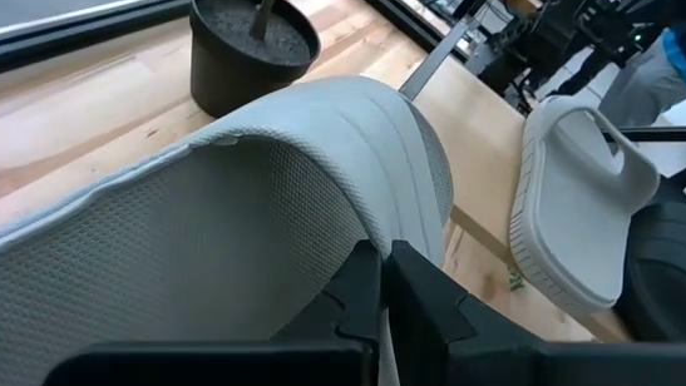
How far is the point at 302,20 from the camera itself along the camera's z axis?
1.383 feet

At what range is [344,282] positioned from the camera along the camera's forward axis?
7.8cm

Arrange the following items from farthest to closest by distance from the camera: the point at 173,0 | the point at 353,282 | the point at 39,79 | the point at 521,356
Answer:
the point at 173,0, the point at 39,79, the point at 353,282, the point at 521,356

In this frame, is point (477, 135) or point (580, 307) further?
point (477, 135)

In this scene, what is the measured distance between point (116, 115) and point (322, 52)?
0.311 meters

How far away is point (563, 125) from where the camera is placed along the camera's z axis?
34.4cm

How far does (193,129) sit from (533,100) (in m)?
0.610

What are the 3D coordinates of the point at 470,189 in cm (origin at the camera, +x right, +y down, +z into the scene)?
(9.3, -0.2, 29.3)

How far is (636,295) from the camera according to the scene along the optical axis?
0.271m

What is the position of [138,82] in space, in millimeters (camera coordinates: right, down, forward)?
(-200, -109, 400)

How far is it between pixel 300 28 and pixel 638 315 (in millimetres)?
386

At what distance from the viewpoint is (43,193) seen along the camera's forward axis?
0.310 m

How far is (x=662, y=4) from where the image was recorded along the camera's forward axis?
362 mm

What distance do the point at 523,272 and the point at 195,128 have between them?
1.048 feet

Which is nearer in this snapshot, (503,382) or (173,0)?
(503,382)

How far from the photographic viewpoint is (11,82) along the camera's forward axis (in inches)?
13.48

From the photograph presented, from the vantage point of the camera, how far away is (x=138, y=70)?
16.05 inches

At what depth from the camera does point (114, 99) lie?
37.8 centimetres

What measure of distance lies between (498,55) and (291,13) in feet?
1.530

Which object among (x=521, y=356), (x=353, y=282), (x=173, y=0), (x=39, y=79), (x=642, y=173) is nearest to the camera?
(x=521, y=356)

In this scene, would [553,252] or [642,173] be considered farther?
[642,173]

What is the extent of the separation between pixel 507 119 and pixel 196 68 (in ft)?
0.997

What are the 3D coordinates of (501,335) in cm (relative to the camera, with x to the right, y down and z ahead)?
(2.3, 2.1, 5.9)
